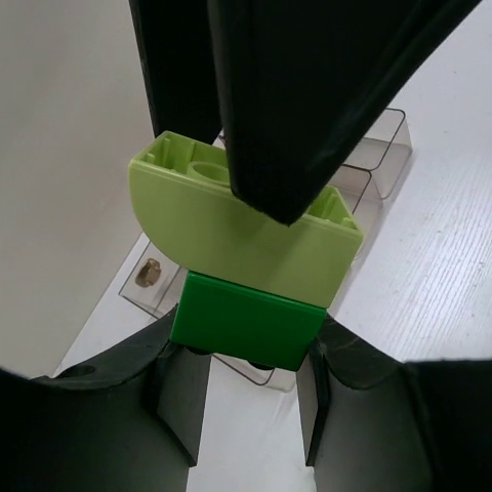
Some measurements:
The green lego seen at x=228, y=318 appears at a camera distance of 90mm.
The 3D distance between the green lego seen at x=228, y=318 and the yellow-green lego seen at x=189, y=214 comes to 26mm.
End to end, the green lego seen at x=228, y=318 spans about 32mm.
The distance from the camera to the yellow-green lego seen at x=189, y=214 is 78mm.
